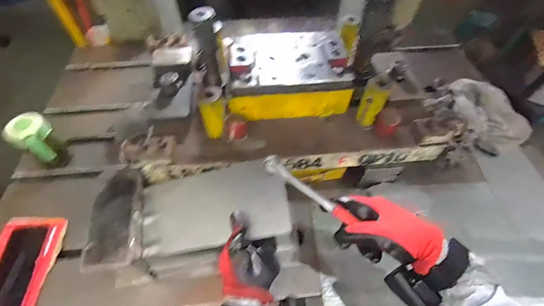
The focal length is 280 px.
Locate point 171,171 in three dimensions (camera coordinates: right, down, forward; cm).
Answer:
(-18.4, 3.3, 51.6)

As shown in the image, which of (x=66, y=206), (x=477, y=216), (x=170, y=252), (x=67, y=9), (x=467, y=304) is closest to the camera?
(x=467, y=304)

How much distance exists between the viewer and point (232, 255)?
0.387 meters

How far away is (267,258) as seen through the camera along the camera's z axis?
0.407 m

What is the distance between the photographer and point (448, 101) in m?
0.743

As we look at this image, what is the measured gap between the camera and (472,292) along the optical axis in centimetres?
31.3

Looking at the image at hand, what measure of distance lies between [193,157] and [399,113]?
40.5cm

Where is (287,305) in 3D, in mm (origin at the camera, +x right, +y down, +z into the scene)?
(20, 197, 365)

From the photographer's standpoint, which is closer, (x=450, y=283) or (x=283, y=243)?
(x=450, y=283)

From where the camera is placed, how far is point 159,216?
1.639ft

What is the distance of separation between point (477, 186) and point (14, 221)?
99.8 cm

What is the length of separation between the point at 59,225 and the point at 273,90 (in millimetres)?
517

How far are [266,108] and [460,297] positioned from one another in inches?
16.27

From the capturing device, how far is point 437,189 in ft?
2.045

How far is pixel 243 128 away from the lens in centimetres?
54.8

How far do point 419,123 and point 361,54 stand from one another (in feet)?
0.590

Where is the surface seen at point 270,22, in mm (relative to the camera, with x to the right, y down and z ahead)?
(-8, -675, 1456)

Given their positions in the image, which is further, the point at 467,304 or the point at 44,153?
the point at 44,153

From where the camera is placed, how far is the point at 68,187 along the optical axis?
72.1cm

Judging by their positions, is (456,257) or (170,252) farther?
(170,252)

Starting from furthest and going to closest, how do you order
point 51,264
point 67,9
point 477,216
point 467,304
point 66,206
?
point 67,9 → point 66,206 → point 477,216 → point 51,264 → point 467,304

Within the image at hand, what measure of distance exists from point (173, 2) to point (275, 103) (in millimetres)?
786

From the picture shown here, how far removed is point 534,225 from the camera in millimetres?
589
